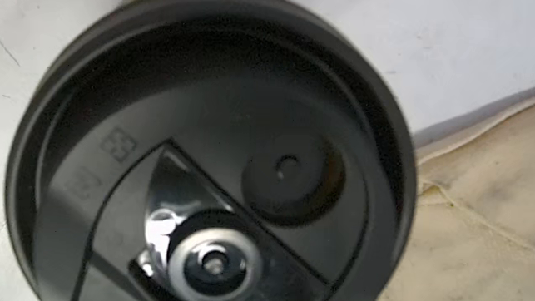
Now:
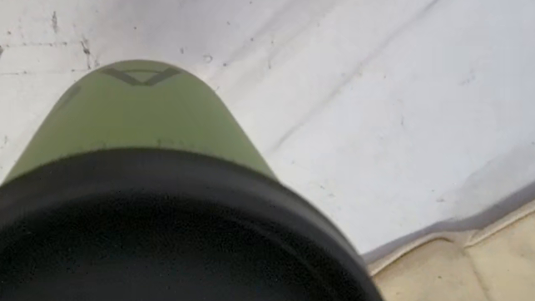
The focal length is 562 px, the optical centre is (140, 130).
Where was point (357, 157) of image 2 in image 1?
[469, 0]
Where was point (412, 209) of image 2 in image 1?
[526, 63]
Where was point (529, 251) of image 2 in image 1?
out of view
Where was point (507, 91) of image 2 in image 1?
out of view
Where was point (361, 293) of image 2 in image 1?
on the gripper
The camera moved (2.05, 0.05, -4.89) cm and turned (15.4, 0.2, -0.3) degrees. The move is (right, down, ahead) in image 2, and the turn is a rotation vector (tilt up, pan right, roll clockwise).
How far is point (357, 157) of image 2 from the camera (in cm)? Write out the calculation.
Match in image 1: (469, 0)
Lens distortion: small, but non-square pixels can throw off triangulation
Depth by eye ≈ 26.2 cm
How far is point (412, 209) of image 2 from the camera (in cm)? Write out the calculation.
Match in image 1: (526, 63)
Lens distortion: small
Without the rotation = (526, 63) rotated by (-15.4, -0.2, 0.3) degrees = (525, 217)
Shift in x = 525 - 412 = 113 px
Pixels from centre = 525 - 140 = 385 px
Depth = (focal length · move right - pixels from centre · move ahead) / shift = (562 · 2.05 - 385 · (-4.89)) / 113 = (1152.1 - (-1882.65)) / 113 = 3034.75 / 113 = 26.9 cm
